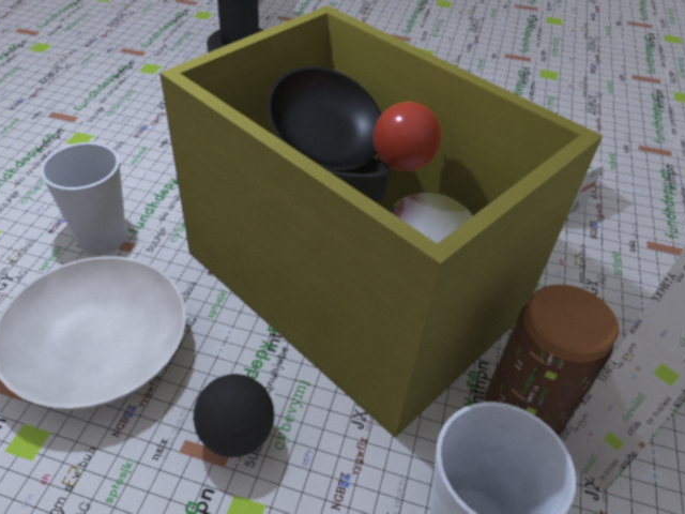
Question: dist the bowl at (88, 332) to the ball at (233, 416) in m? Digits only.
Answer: 0.205

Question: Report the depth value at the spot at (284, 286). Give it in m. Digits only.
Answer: 0.546

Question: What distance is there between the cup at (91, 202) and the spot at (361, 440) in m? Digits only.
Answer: 0.346

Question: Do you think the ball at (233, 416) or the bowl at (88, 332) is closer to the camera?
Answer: ball

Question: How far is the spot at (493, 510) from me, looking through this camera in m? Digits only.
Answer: 0.496

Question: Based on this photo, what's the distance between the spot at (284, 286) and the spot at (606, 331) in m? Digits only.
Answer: 0.258

